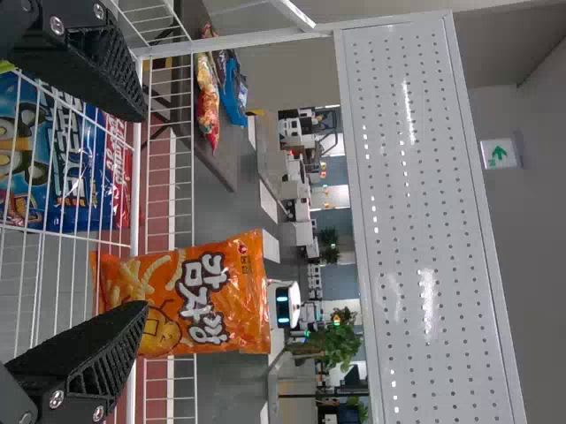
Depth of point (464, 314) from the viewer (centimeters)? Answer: 46 cm.
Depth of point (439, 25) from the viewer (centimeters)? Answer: 56 cm.
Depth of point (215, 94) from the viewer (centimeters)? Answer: 142 cm.
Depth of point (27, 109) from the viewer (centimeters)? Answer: 47 cm.
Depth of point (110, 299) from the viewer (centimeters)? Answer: 44 cm.
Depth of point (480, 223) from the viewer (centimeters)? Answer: 48 cm.
